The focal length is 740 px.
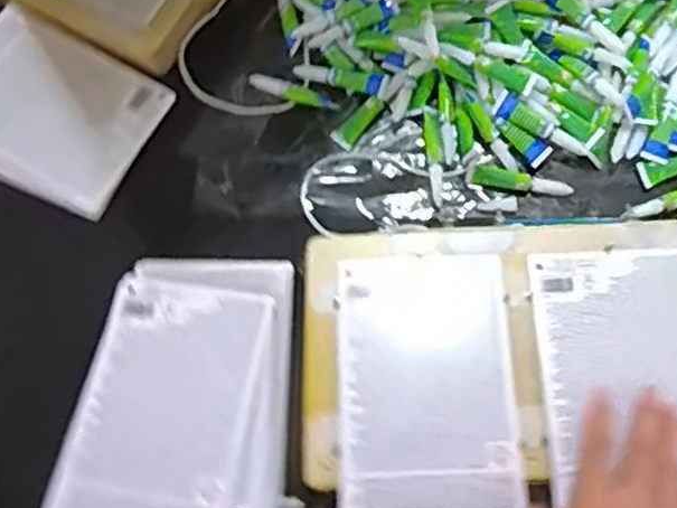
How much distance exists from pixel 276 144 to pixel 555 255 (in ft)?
0.776

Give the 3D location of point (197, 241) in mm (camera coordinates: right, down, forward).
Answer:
(-107, -11, 579)

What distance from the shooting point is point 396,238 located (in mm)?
537

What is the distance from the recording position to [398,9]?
0.599 metres

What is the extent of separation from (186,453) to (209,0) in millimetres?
364

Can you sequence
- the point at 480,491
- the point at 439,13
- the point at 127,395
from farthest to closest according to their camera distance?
the point at 439,13 > the point at 127,395 > the point at 480,491

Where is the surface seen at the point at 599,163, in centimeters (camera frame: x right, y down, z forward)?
(20.8, -7.2, 57.6)

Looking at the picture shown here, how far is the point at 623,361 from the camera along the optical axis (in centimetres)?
50.2

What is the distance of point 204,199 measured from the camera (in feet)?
1.933

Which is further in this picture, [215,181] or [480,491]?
[215,181]

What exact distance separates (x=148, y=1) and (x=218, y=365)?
0.300 m

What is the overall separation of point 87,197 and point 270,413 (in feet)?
0.742

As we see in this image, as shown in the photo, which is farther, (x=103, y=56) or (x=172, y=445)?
(x=103, y=56)

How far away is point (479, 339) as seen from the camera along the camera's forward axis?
512 mm

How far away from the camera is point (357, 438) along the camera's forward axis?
1.634 feet

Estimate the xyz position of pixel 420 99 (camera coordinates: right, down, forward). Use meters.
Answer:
(0.066, -0.126, 0.587)

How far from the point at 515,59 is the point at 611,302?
204 mm

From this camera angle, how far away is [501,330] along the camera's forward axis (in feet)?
1.686

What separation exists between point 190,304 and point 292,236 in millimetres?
89

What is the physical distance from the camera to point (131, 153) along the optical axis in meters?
0.605

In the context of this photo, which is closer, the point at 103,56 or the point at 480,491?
the point at 480,491

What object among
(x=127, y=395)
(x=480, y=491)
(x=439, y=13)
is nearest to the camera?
(x=480, y=491)

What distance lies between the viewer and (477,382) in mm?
504
